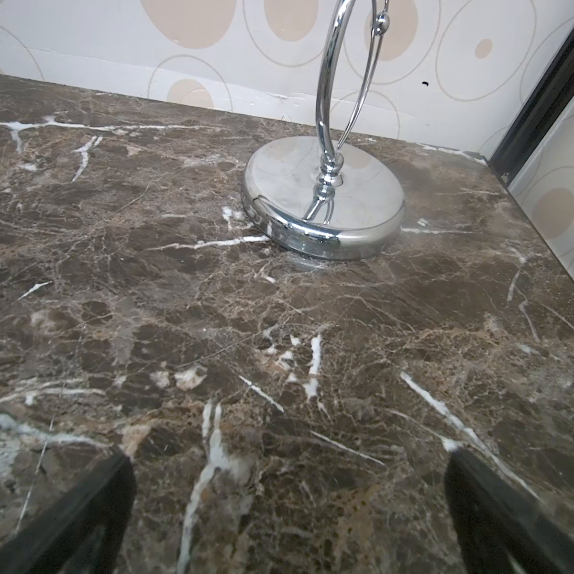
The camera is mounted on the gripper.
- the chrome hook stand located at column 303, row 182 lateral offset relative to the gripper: 8mm to the right
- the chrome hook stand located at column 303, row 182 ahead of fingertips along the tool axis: 215mm
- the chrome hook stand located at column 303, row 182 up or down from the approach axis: up
